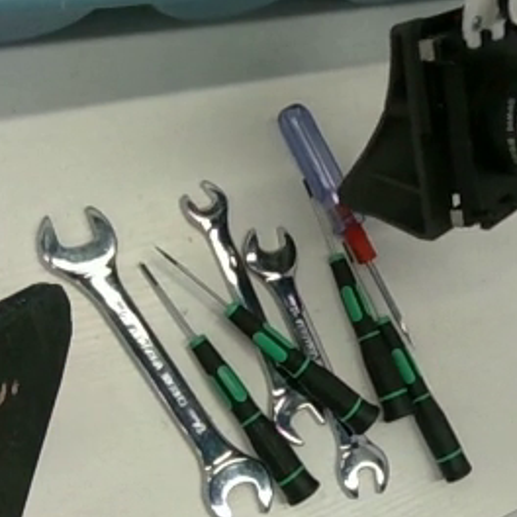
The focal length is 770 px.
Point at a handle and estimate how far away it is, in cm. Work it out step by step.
Position in the image: (431, 423)
Opposite edges: (380, 319), (460, 478)
Size in pixels = √((460 − 380)² + (478 − 319)²) = 178 px
Actual size ≈ 9.7 cm
Depth = focal length × actual size ÷ size in pixels = 770 × 9.7 ÷ 178 = 42.0 cm
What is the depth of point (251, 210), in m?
0.43
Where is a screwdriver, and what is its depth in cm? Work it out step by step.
Position in the image: (296, 486)
Opposite edges: (143, 275), (307, 497)
Size in pixels = √((307 − 143)² + (497 − 275)²) = 276 px
Actual size ≈ 14.0 cm
Depth = focal length × actual size ÷ size in pixels = 770 × 14.0 ÷ 276 = 39.1 cm
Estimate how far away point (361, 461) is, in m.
0.41
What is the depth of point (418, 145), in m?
0.34
